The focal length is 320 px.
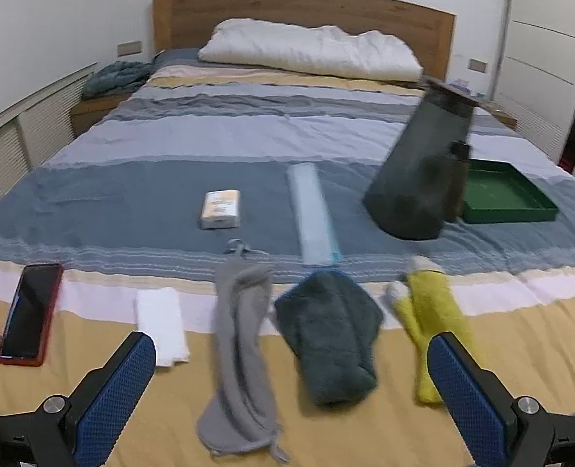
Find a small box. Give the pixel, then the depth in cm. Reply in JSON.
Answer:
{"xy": [222, 208], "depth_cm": 47.6}

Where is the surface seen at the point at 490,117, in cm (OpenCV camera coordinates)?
(92.3, -53.5, 119.0)

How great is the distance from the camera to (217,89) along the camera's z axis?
45.57 inches

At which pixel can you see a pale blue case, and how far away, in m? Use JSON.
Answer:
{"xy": [313, 220], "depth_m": 0.479}

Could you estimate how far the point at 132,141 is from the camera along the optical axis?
730 millimetres

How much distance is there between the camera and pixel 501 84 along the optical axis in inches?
69.31

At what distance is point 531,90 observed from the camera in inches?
59.25

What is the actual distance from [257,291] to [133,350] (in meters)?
0.282

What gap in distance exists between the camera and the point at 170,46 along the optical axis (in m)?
1.610

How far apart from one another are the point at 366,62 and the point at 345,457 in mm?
1529

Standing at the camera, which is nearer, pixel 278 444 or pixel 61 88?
pixel 278 444

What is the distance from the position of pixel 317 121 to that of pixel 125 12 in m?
1.612

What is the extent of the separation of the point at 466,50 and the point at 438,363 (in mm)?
2374

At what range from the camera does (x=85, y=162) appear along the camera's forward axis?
25.10 inches

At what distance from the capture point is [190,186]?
560 millimetres

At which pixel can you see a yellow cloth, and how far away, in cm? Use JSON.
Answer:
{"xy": [433, 325], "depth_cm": 31.7}

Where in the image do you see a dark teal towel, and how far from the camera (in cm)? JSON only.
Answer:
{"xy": [331, 336], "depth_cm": 29.5}

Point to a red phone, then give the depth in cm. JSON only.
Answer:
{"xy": [28, 312], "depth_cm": 31.3}

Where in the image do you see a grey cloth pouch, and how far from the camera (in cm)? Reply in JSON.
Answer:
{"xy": [240, 351], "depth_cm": 29.8}

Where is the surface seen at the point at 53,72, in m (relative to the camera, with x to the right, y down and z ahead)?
(-1.229, -0.865, 1.213)

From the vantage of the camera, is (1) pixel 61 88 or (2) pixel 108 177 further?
(1) pixel 61 88

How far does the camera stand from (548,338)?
1.064 ft

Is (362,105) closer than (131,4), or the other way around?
(362,105)
